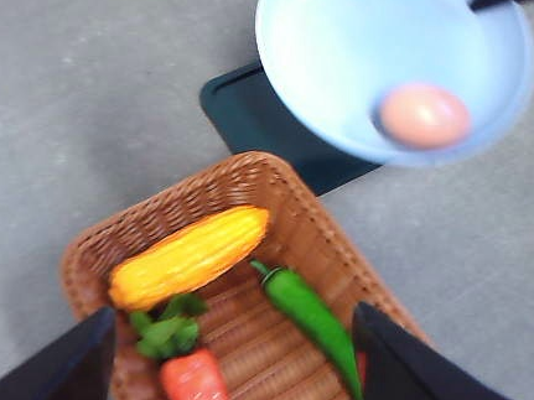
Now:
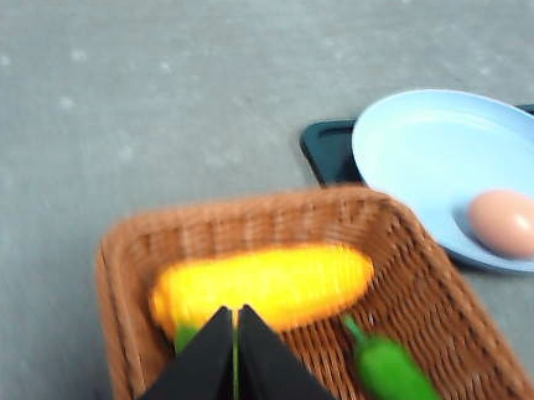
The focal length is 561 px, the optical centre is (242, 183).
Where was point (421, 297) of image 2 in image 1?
[302, 230]
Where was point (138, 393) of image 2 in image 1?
[116, 366]
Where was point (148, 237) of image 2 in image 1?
[93, 246]
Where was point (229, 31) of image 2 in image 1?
[115, 2]
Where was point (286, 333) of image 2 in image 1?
[216, 278]
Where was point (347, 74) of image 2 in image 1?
[229, 17]
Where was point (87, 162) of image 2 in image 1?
[31, 178]
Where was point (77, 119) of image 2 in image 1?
[10, 140]
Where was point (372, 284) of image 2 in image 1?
[271, 221]
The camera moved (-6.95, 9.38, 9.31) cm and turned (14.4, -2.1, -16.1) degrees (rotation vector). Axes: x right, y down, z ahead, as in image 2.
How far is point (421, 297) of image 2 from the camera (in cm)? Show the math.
Match in image 1: (302, 230)
Lens distortion: small
With the camera's turn undone = (302, 230) rotated by (-14.4, 2.1, 16.1) degrees = (290, 396)
Shift in x = 290 - 421 = -131 px
Pixels from centre = 290 - 242 = 48 px
Depth = (focal length * move right - pixels from centre * move ahead) / shift = (561 * (-6.95) - 48 * 9.31) / (-131) = (-3898.95 - 446.88) / (-131) = -4345.83 / (-131) = 33.2 cm
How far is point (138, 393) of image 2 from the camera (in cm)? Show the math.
Match in image 1: (116, 366)
Lens distortion: small
With the camera's turn undone = (116, 366) rotated by (-14.4, 2.1, 16.1) degrees = (53, 488)
Shift in y = 488 - 393 = 95 px
Pixels from centre = 488 - 183 = 305 px
Depth = (focal length * move down - pixels from centre * move ahead) / shift = (561 * 9.38 - 305 * 9.31) / 95 = (5262.18 - 2839.55) / 95 = 2422.63 / 95 = 25.5 cm
